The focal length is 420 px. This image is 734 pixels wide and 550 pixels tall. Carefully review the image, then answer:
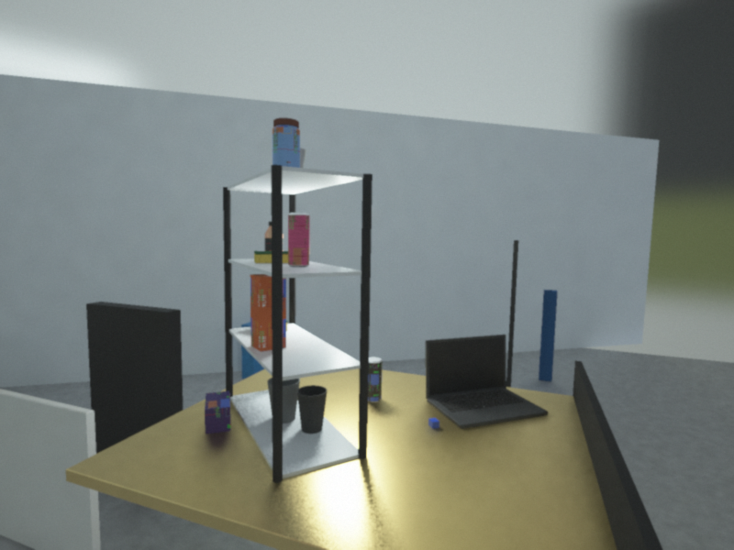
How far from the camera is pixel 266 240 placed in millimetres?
1224

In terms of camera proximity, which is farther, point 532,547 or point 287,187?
point 287,187

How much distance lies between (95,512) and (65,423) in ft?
1.19

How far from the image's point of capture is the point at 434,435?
3.690 feet

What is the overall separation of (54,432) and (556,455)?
1.77 m

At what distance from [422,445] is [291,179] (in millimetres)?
735

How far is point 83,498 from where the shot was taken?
159.9cm

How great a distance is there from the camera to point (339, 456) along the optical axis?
39.14 inches

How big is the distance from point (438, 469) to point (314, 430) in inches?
13.14

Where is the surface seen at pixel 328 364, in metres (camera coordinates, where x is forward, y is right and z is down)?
(0.986, -0.091, 0.208)

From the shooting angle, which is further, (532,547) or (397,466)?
(397,466)

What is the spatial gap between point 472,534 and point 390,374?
865 mm

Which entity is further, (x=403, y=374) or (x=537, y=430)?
(x=403, y=374)

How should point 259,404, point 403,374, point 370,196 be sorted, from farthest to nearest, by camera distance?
point 403,374, point 259,404, point 370,196

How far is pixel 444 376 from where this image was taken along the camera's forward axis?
1.37 m

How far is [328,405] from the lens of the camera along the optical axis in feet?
4.29

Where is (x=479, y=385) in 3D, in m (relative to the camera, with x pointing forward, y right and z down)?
(1.415, 0.376, 0.370)

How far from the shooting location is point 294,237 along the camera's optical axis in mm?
1041

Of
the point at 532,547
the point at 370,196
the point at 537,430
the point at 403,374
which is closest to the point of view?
the point at 532,547

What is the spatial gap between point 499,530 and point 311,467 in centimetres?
40.9

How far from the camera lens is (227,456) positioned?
1.00m

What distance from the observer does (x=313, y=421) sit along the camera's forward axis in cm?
109.9

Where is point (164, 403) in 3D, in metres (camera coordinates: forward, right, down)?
(2.245, -1.074, 0.684)
